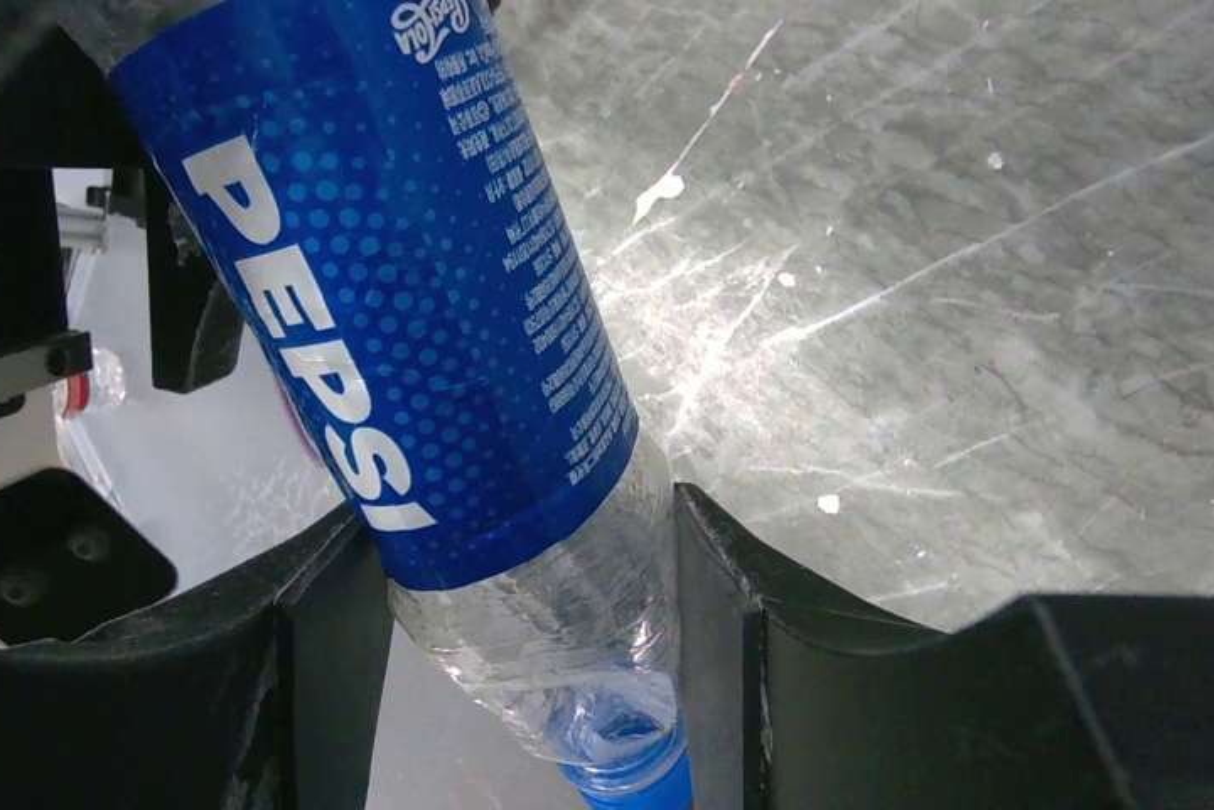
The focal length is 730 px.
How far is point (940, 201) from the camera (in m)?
0.303
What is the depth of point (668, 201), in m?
0.376
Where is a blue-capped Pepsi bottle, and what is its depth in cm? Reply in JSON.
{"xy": [326, 110], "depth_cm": 8.2}
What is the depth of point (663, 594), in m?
0.125
